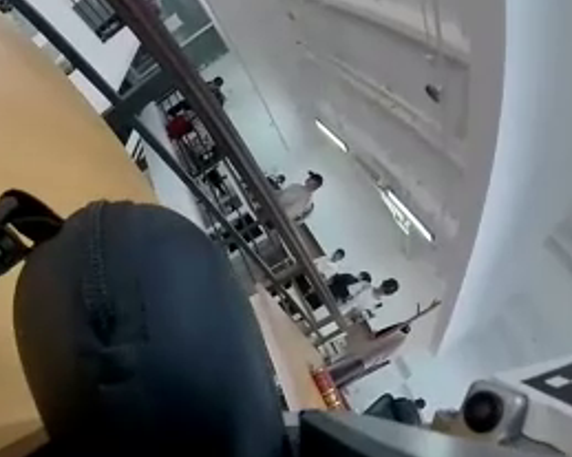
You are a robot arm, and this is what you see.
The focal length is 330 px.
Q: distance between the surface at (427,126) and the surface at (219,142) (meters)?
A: Approximately 4.09 m.
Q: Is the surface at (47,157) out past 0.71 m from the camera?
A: No.
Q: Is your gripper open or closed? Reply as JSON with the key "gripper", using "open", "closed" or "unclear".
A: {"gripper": "unclear"}
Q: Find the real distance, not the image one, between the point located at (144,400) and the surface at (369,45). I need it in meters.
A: Approximately 5.34 m.
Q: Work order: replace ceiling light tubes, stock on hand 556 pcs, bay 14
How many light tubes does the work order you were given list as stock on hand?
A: The work order lists 556 pcs on hand.
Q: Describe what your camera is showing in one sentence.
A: A tilted view of a large white room with several people near tables and dark railings or beams, ceiling lights on the right, and a large dark padded object close up on the left.
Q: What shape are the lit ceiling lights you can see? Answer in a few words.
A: Long, straight and narrow
